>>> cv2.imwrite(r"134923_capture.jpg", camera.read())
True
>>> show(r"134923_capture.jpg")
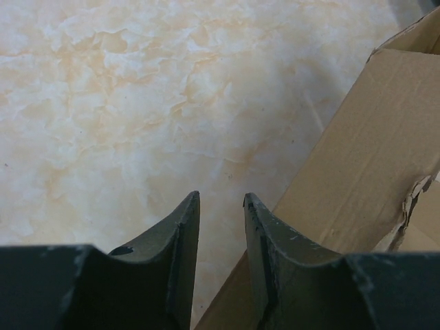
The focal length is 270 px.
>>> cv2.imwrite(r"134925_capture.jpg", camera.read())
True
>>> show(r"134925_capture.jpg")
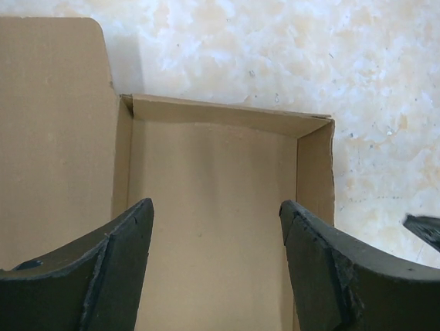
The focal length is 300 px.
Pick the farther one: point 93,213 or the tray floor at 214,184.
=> the tray floor at 214,184
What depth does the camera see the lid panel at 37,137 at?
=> roughly 252 mm
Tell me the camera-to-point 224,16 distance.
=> roughly 323 mm
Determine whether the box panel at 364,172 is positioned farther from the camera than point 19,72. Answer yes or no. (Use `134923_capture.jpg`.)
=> no
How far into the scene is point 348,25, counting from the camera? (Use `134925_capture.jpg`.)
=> roughly 366 mm
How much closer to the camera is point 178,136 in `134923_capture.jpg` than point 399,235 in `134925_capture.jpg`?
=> 66 mm
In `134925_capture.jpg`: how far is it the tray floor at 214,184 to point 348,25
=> roughly 255 mm
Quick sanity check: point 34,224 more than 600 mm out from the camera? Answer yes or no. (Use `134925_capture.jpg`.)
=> no
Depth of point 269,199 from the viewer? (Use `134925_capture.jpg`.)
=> roughly 323 mm
